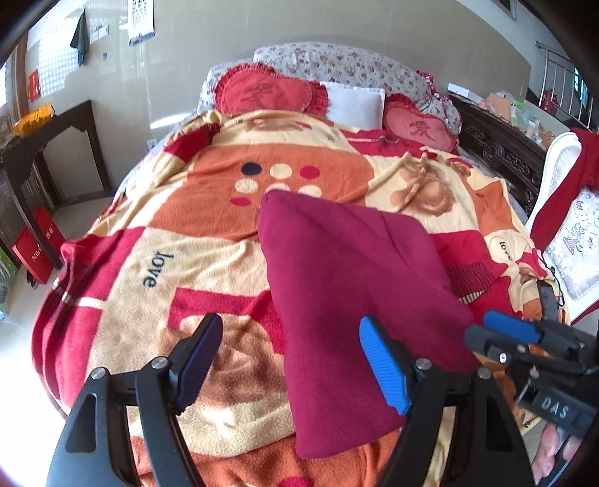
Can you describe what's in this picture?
Black grippers with blue and dark pads are held over a bed with a colorful patterned blanket, on which lies a piece of maroon fabric, with pillows at the head of the bed.

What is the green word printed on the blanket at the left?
The word is dark, and it says "love".

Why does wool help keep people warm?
Its crimped fibers trap air, which slows the loss of body heat.

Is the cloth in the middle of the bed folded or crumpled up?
It is folded into a fairly neat, flat shape.

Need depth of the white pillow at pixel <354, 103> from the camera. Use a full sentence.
In this image, the depth of the white pillow at pixel <354, 103> is roughly 74.0 centimeters.

